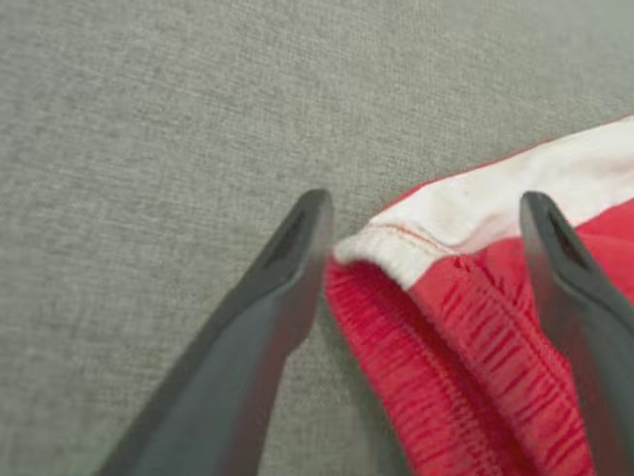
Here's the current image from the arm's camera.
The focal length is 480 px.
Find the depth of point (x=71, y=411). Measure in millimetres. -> 108 mm
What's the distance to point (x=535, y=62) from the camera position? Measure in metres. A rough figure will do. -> 0.20 m
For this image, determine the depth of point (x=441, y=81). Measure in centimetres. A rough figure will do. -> 17 cm
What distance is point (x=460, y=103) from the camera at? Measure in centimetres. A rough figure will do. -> 17 cm
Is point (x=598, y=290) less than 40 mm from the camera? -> no
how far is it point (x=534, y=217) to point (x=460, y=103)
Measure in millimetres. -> 97 mm
